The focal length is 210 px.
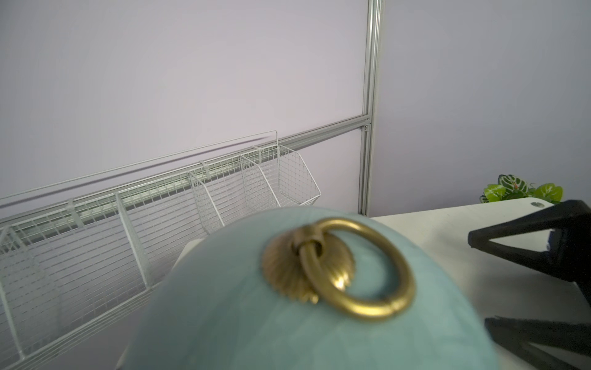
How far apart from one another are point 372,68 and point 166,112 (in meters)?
0.634

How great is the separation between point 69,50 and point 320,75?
0.506 m

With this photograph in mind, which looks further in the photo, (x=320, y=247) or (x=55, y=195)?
(x=55, y=195)

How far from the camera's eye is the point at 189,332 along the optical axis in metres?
0.070

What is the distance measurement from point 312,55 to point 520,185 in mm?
545

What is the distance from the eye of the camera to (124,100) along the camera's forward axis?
336 mm

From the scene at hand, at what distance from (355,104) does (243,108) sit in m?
0.423

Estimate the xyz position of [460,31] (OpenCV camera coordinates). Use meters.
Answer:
(0.423, -0.367, 0.537)

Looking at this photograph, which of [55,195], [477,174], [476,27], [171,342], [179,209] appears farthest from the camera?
[477,174]

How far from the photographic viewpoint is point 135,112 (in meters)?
0.349

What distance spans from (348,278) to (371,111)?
0.783 m

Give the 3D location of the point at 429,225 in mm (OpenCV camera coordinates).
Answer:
(165, 50, 260)

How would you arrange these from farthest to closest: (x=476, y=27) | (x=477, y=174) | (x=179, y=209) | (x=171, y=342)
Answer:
(x=477, y=174)
(x=476, y=27)
(x=179, y=209)
(x=171, y=342)

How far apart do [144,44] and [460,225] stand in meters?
0.528

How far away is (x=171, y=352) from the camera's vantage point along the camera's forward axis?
62mm

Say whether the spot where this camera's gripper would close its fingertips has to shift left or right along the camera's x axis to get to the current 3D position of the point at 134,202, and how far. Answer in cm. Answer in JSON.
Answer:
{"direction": "left", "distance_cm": 29.1}

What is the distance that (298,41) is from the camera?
52.3 cm

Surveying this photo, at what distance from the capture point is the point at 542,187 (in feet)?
1.314

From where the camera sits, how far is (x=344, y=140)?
2.458 feet

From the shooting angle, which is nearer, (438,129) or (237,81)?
(237,81)

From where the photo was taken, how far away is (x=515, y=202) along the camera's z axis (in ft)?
0.938

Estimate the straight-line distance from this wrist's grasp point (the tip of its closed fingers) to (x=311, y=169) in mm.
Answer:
602

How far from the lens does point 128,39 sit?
0.324 metres

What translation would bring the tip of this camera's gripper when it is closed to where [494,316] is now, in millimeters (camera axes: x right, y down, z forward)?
(151, 46, 63)

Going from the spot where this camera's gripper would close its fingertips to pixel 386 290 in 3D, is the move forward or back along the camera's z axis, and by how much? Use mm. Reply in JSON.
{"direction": "back", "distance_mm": 33}

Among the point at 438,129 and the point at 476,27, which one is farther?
the point at 438,129

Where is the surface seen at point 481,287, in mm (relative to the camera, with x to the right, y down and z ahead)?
(161, 86, 181)
